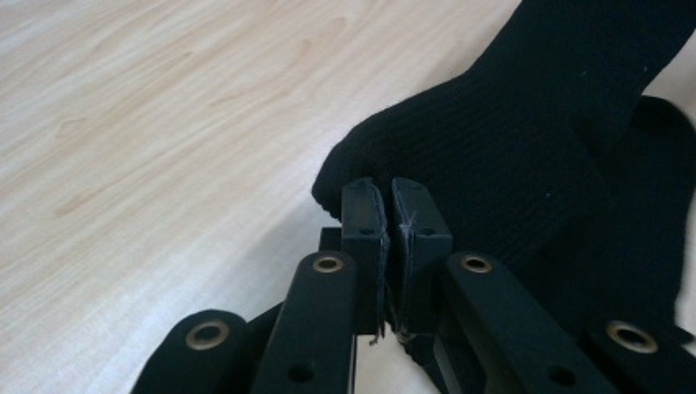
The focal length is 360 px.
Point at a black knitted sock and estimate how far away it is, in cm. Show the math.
Location: (499, 137)
Edge pixels: (476, 62), (588, 212)
Span in pixels = √((588 − 476)² + (212 − 62)²) = 187 px
Real span ≈ 7.5 cm
Distance from the camera = focal length × real span / span in pixels = 360 × 7.5 / 187 = 14.4 cm
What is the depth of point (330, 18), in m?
0.31
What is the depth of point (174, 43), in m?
0.29
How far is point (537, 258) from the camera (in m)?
0.20
